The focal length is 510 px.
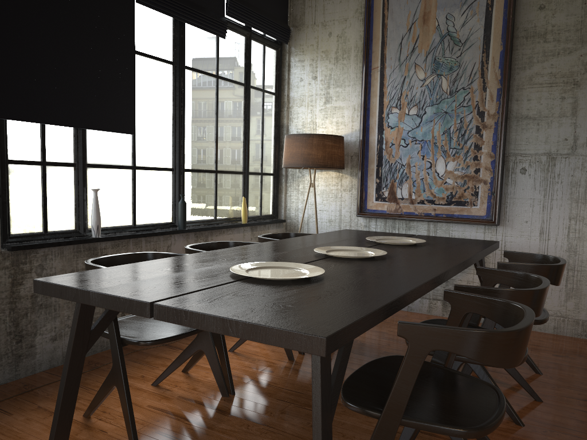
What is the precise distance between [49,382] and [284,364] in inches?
69.9

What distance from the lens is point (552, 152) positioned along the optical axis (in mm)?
5201

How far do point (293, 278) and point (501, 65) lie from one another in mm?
4035

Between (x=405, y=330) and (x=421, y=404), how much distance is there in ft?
1.42

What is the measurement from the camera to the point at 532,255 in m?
4.13

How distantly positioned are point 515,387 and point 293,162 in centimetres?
329

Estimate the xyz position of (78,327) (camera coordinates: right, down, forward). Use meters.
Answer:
(-1.10, 0.47, 2.60)

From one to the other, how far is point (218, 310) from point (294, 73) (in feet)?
17.2

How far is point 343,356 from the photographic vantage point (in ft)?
6.87

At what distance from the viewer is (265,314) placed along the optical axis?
196 centimetres

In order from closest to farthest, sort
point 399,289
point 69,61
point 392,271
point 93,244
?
1. point 399,289
2. point 392,271
3. point 69,61
4. point 93,244

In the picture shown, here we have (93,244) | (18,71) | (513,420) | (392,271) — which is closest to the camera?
(392,271)

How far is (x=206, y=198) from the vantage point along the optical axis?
18.3 ft

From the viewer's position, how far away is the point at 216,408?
3371mm

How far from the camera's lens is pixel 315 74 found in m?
6.48

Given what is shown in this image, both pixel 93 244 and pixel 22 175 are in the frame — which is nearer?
pixel 22 175

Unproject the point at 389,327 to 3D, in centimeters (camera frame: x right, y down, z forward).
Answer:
(102, 97, 538)

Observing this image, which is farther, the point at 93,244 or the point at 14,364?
the point at 93,244

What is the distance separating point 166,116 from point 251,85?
4.99 feet

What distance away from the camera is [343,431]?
3.11 m

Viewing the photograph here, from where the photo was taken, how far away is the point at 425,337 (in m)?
1.93

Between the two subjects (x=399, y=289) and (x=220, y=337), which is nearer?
(x=399, y=289)

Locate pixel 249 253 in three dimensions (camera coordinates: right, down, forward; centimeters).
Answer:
(-31, 12, 358)
